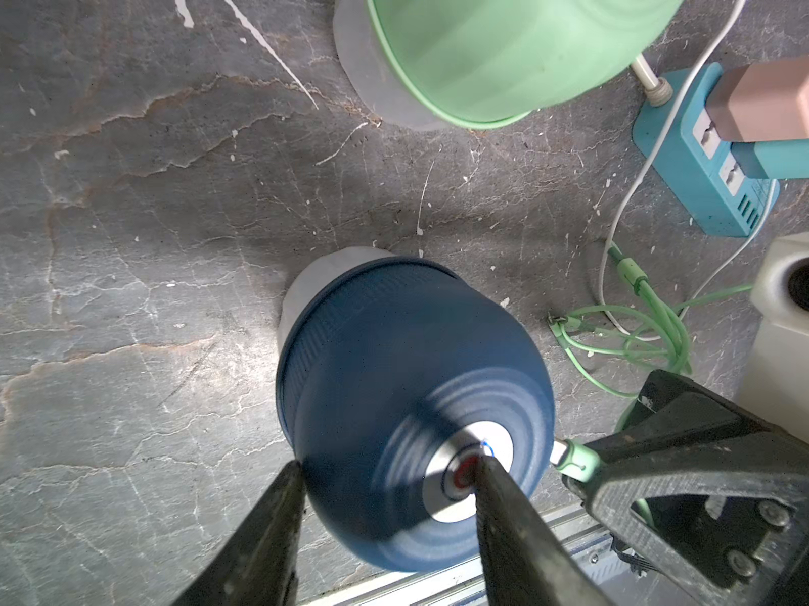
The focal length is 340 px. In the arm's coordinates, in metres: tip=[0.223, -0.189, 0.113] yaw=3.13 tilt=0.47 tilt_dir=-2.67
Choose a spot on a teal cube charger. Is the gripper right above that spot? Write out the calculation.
Teal cube charger: at (784, 158)
Going straight down, the gripper lands at: (391, 480)
Offset right in the image ≈ 0.309 m
Offset up in the image ≈ 0.092 m
Image right, in the arm's axes = (cos(yaw), sin(yaw)) = (cos(3.13), sin(3.13)) = (-1.000, 0.012)
Image up, in the arm's axes = (-sin(yaw), cos(yaw)) = (-0.012, -1.000)
Move = offset right × image right + offset up × image up = 0.309 × (-1.000, 0.012) + 0.092 × (-0.012, -1.000) = (-0.310, -0.088) m
Target = tip + move = (0.223, -0.189) + (-0.310, -0.088) = (-0.087, -0.277) m
Distance to move = √((-0.310)² + (-0.088)²) = 0.322 m
Lined up (within 0.02 m)? 0.322 ≥ 0.02, so no
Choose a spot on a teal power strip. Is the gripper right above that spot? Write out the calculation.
Teal power strip: at (723, 198)
Going straight down, the gripper lands at: (391, 480)
Offset right in the image ≈ 0.310 m
Offset up in the image ≈ 0.067 m
Image right, in the arm's axes = (cos(yaw), sin(yaw)) = (cos(3.13), sin(3.13)) = (-1.000, 0.012)
Image up, in the arm's axes = (-sin(yaw), cos(yaw)) = (-0.012, -1.000)
Move = offset right × image right + offset up × image up = 0.310 × (-1.000, 0.012) + 0.067 × (-0.012, -1.000) = (-0.311, -0.063) m
Target = tip + move = (0.223, -0.189) + (-0.311, -0.063) = (-0.088, -0.252) m
Distance to move = √((-0.311)² + (-0.063)²) = 0.317 m
Lined up (within 0.02 m)? 0.317 ≥ 0.02, so no
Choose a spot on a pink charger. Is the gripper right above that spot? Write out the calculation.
Pink charger: at (767, 99)
Going straight down, the gripper lands at: (391, 480)
Offset right in the image ≈ 0.259 m
Offset up in the image ≈ 0.121 m
Image right, in the arm's axes = (cos(yaw), sin(yaw)) = (cos(3.13), sin(3.13)) = (-1.000, 0.012)
Image up, in the arm's axes = (-sin(yaw), cos(yaw)) = (-0.012, -1.000)
Move = offset right × image right + offset up × image up = 0.259 × (-1.000, 0.012) + 0.121 × (-0.012, -1.000) = (-0.260, -0.118) m
Target = tip + move = (0.223, -0.189) + (-0.260, -0.118) = (-0.037, -0.307) m
Distance to move = √((-0.260)² + (-0.118)²) = 0.286 m
Lined up (within 0.02 m)? 0.286 ≥ 0.02, so no
